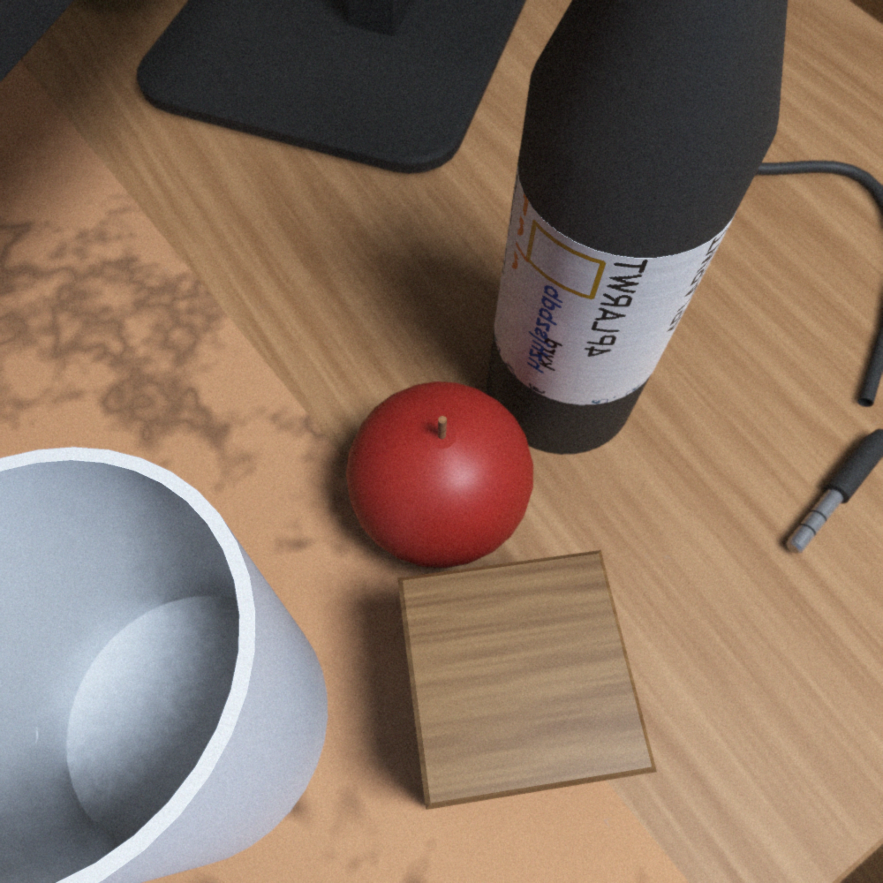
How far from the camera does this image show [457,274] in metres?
0.326

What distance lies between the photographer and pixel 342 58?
37.3 centimetres

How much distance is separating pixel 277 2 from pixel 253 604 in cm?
36.9

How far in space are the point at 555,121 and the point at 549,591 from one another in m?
0.119

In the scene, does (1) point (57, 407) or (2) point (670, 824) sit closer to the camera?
(2) point (670, 824)

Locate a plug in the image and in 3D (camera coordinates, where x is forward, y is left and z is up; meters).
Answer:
(839, 488), at (0.273, -0.148, -0.018)

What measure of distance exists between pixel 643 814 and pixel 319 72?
35.5 cm

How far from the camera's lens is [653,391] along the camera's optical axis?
0.301 metres

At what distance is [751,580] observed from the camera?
266 mm

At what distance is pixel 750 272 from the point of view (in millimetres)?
329

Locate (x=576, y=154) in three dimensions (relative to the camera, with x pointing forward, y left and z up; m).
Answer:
(0.166, -0.030, 0.065)

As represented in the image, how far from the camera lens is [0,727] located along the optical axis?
196 millimetres

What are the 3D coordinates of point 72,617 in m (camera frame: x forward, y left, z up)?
(0.219, 0.110, -0.053)

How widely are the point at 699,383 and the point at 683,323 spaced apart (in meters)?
0.030

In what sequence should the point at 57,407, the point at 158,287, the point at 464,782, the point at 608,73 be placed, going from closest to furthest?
1. the point at 608,73
2. the point at 464,782
3. the point at 57,407
4. the point at 158,287

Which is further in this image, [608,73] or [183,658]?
[183,658]

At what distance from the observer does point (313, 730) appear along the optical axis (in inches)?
8.43

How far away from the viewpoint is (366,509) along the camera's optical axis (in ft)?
0.754
